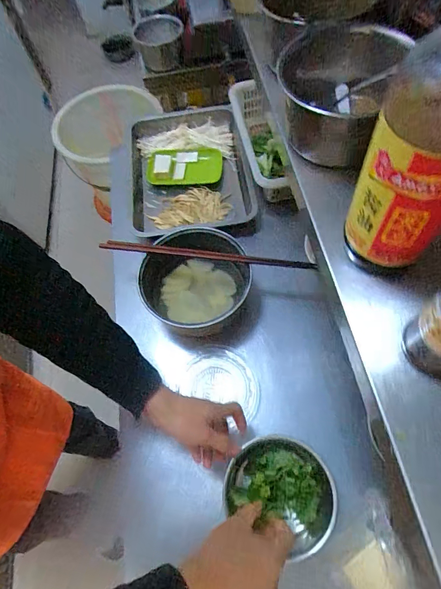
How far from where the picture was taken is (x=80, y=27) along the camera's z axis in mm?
2052

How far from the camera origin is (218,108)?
2.965 ft

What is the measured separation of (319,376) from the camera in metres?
0.644

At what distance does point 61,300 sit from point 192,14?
93.9 centimetres

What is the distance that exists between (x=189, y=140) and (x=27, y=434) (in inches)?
30.41

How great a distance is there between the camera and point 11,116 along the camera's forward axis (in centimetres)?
117.7

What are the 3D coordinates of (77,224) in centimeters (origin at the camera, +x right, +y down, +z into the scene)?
(-55.1, -26.9, 135.5)

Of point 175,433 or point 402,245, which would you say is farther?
point 175,433

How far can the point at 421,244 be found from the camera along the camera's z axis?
9.96 inches

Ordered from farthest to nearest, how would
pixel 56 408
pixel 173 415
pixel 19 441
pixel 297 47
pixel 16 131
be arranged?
pixel 16 131 > pixel 56 408 > pixel 19 441 > pixel 173 415 > pixel 297 47

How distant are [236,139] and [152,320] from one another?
49.2cm

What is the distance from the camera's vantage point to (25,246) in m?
0.410

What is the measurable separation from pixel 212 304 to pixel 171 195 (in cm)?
31.2

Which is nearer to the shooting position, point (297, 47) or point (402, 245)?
point (402, 245)

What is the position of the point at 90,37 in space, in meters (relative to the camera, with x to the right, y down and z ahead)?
(-0.753, -1.486, 2.036)

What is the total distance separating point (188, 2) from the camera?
937 millimetres

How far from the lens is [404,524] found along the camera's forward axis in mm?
498

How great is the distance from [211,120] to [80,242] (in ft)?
2.473

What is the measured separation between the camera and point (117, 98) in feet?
3.732

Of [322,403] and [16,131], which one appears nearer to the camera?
[322,403]

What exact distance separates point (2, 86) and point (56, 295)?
42.27 inches

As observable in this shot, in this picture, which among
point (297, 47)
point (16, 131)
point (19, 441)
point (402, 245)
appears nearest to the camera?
point (402, 245)

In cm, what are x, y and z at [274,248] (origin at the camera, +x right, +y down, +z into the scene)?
(11.8, -9.9, 76.4)
